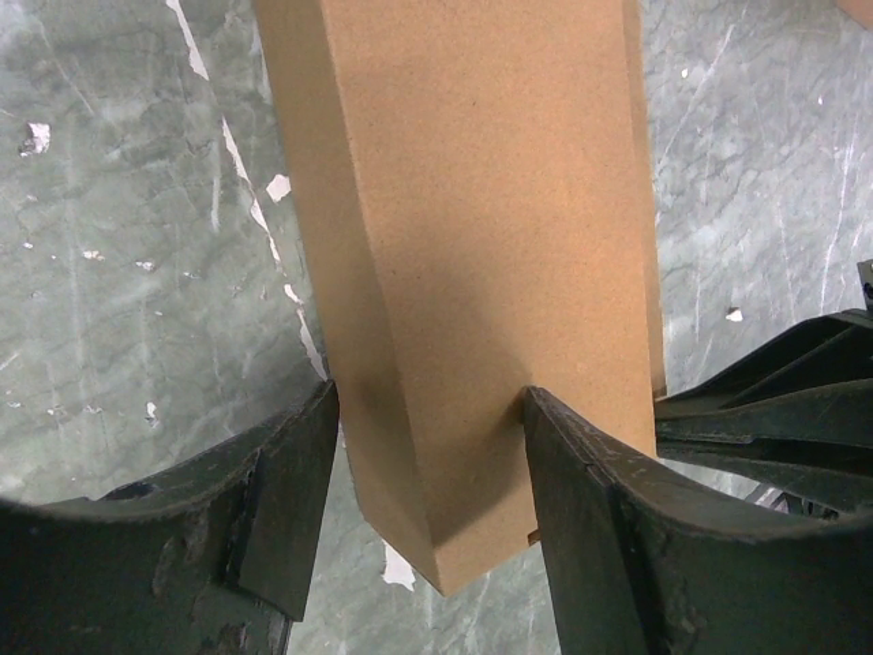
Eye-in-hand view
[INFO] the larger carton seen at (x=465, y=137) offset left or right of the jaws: Right by 0.2 inches
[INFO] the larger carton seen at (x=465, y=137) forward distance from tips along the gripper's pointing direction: 1.5 inches
